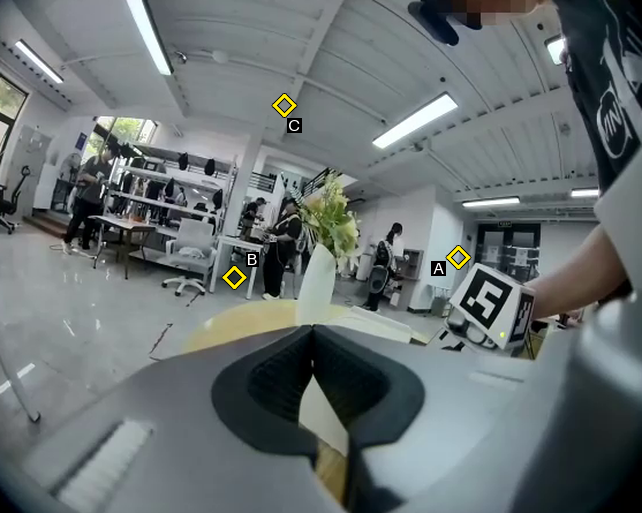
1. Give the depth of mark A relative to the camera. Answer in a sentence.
It's about 4.04 m away.
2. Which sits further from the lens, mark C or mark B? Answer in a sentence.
Mark B lies farther out.
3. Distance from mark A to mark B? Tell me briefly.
Around 5.45 m, point to point.
